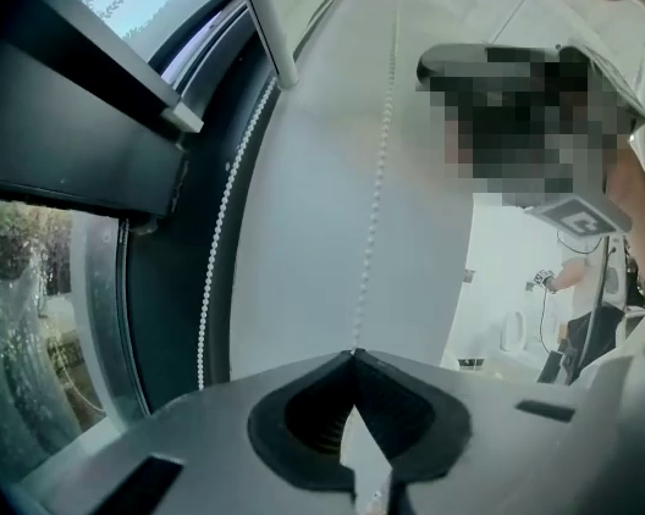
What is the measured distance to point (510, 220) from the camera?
54.75 inches

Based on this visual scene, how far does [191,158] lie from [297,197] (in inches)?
4.28

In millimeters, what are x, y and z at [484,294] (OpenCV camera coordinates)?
(1619, 372, 1420)

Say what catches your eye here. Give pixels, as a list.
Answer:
- white bead chain (382, 160)

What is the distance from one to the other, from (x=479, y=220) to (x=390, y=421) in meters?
2.123

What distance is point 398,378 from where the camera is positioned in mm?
67

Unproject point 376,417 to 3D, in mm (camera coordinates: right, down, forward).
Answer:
(27, 86, 76)

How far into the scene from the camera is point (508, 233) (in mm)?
1392

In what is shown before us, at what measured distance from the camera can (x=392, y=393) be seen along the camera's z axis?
6.7 centimetres

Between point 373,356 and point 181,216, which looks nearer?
point 373,356

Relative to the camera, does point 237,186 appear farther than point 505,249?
No

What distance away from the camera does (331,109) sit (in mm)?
165

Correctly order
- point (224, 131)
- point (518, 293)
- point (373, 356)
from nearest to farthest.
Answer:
point (373, 356)
point (224, 131)
point (518, 293)

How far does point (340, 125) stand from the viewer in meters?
0.165

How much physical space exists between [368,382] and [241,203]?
174mm

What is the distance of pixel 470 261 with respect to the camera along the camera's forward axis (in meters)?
1.459

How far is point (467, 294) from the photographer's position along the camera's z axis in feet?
4.769

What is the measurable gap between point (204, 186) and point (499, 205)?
7.864 feet
